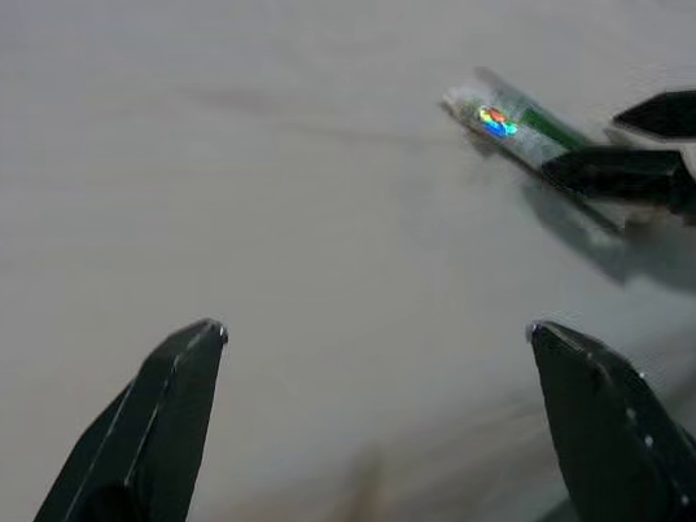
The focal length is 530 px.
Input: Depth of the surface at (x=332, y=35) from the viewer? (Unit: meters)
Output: 0.405 meters
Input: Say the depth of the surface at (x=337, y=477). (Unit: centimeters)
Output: 22.0 centimeters
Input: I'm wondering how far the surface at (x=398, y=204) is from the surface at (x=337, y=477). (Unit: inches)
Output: 5.7 inches
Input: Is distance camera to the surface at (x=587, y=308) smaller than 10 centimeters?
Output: No
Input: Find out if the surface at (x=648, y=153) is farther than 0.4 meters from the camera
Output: No
